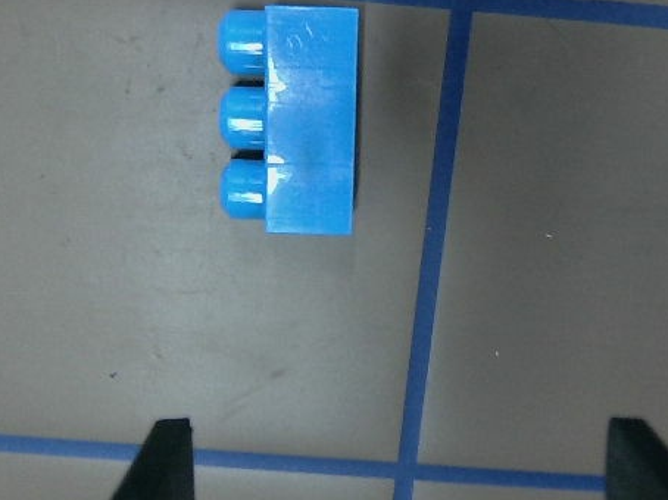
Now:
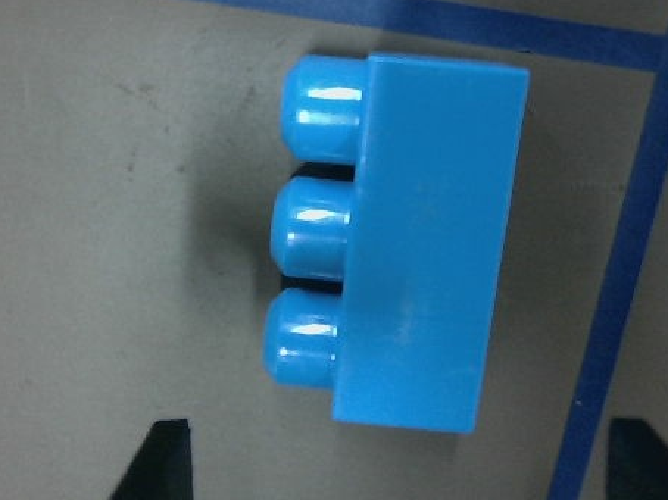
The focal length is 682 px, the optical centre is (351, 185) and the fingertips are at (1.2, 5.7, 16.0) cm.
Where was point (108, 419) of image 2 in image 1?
[124, 262]
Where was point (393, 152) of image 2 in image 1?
[285, 65]
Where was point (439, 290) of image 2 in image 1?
[321, 147]
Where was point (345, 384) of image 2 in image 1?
[270, 210]
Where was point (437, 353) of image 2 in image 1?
[323, 186]
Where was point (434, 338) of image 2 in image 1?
[321, 177]
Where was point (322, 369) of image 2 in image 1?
[256, 204]
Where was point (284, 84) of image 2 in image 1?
[218, 28]
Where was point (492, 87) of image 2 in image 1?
[338, 21]
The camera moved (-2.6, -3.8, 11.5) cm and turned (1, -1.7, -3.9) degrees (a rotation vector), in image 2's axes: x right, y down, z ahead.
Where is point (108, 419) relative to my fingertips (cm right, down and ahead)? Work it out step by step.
Match in image 1: (124, 262)
Lens distortion: small
With the camera's turn undone = (124, 262) rotated by (-1, 1.7, 3.9) degrees = (141, 258)
Shift in y = 258 - 419 = -161 px
Pixels from centre = 258 - 185 = 73 px
Depth = (focal length * move down - pixels from centre * move ahead) / shift = (682 * (-3.8) - 73 * 11.5) / (-161) = (-2591.6 - 839.5) / (-161) = -3431.1 / (-161) = 21.3 cm
Right of the camera = (x - centre x) * depth / focal length = (108 - 351) * 21.3 / 682 = -7.6 cm
Down from the camera = (y - centre y) * depth / focal length = (419 - 185) * 21.3 / 682 = 7.3 cm
From the fingertips = (right, down, depth) - fingertips = (-7.6, 7.3, 21.3) - (1.2, 5.7, 16.0) = (-8.8, 1.6, 5.3) cm
Between the fingers? no
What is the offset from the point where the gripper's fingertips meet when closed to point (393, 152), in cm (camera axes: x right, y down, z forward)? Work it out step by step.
Match in image 1: (285, 65)
Lens distortion: small
With the camera's turn undone = (285, 65) rotated by (-1, 1.7, 3.9) degrees = (313, 74)
Shift in x = 313 - 393 = -80 px
Pixels from centre = 313 - 351 = -38 px
Depth = (focal length * move right - pixels from centre * move ahead) / shift = (682 * (-2.6) - (-38) * 11.5) / (-80) = (-1773.2 - (-437)) / (-80) = -1336.2 / (-80) = 16.7 cm
Right of the camera = (x - centre x) * depth / focal length = (393 - 351) * 16.7 / 682 = 1.0 cm
Down from the camera = (y - centre y) * depth / focal length = (152 - 185) * 16.7 / 682 = -0.8 cm
From the fingertips = (right, down, depth) - fingertips = (1.0, -0.8, 16.7) - (1.2, 5.7, 16.0) = (-0.2, -6.5, 0.7) cm
Between the fingers? no
